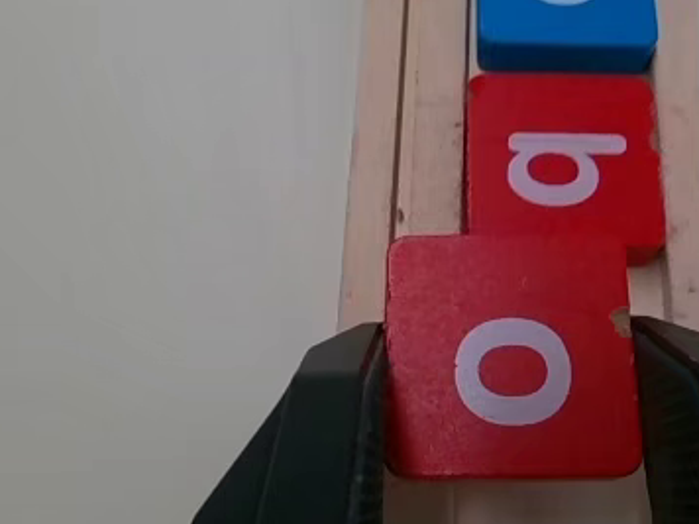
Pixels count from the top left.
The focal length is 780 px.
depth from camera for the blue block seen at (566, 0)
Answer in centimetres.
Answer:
11.6cm
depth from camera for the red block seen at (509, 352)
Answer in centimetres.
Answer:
9.2cm
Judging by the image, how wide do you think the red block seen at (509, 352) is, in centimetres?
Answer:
2.9cm
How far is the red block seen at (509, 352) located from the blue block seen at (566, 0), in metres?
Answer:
0.057m
